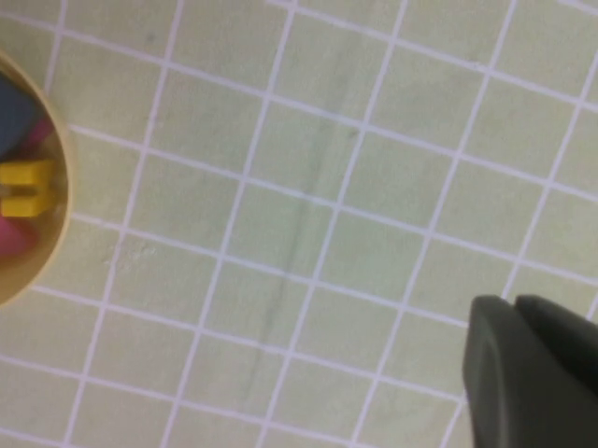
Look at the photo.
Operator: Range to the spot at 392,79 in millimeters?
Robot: 256 millimeters.
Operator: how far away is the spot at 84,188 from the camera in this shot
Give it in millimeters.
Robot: Its depth is about 259 millimeters.
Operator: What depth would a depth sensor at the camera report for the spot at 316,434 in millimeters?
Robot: I'd say 292 millimeters.
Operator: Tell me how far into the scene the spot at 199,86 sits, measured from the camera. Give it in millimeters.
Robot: 252 millimeters, roughly.
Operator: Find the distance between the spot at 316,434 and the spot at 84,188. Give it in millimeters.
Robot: ~168 millimeters
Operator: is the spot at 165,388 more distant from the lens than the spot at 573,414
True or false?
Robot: True
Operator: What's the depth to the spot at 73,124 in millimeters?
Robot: The depth is 253 millimeters.
